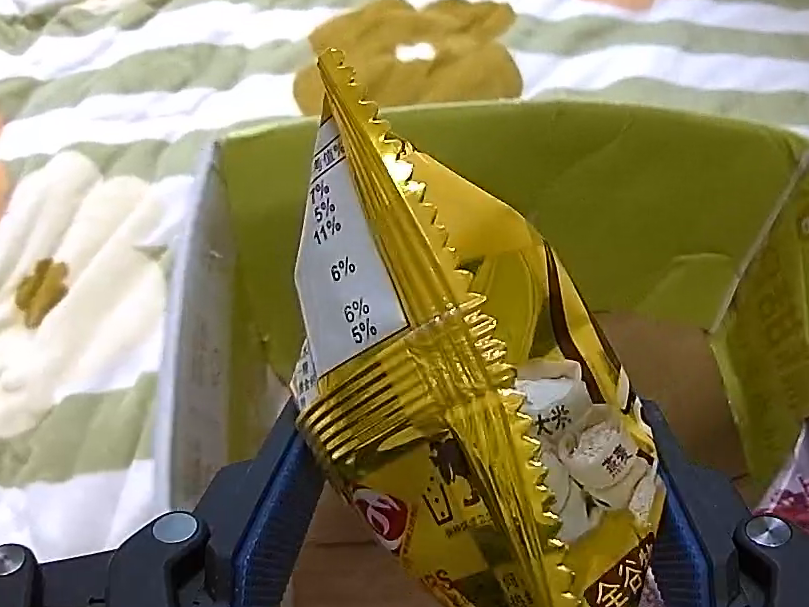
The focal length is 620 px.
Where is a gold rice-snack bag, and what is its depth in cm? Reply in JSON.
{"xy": [463, 394], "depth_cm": 8.2}
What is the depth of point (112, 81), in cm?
60.8
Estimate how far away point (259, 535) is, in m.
0.077
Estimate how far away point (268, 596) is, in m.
0.077
